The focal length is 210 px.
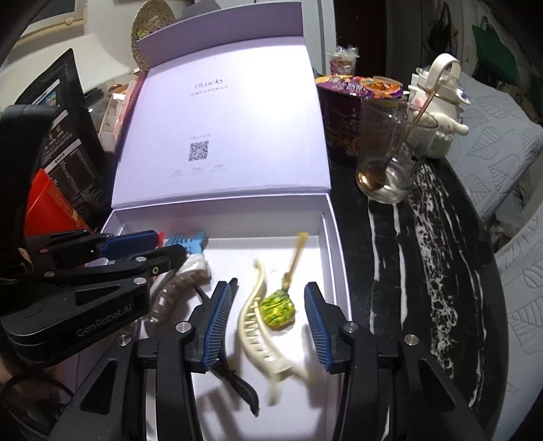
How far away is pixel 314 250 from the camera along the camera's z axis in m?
0.19

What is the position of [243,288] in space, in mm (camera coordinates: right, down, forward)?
(-20, 49, 175)

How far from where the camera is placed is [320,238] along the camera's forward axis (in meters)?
0.19

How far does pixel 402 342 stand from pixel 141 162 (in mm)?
249

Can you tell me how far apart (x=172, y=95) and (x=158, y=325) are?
9.59 inches

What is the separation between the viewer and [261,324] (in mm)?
139

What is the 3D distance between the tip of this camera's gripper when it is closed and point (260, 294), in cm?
3.3

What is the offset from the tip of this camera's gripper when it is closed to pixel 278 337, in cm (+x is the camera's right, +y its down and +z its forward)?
(0.8, 4.5, 1.8)

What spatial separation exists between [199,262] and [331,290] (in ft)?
0.34

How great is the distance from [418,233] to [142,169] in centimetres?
30.4

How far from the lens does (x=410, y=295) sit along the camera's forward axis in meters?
0.15

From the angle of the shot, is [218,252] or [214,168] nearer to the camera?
[214,168]

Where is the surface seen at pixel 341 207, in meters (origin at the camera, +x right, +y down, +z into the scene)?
(0.083, -0.027, 0.224)

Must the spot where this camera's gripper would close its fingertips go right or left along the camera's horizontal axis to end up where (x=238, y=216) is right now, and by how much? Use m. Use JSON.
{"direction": "left", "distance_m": 0.027}

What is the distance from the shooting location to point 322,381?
0.396 ft

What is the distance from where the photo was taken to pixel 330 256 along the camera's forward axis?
14.9cm

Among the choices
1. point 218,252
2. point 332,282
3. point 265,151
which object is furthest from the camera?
point 218,252

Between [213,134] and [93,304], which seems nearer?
[93,304]

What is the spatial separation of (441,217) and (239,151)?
0.25m

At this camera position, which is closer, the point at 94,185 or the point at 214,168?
the point at 214,168

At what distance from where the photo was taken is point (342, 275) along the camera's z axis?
11.8 cm

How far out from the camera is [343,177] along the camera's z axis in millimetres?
253

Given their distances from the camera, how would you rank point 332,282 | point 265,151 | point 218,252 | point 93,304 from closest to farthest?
1. point 93,304
2. point 332,282
3. point 265,151
4. point 218,252

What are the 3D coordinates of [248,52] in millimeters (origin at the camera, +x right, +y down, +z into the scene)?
(-23, -213, 180)

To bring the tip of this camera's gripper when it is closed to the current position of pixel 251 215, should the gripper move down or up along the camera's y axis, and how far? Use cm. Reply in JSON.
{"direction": "up", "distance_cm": 5.0}

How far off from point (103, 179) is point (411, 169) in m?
0.39

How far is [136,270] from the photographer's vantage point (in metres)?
0.10
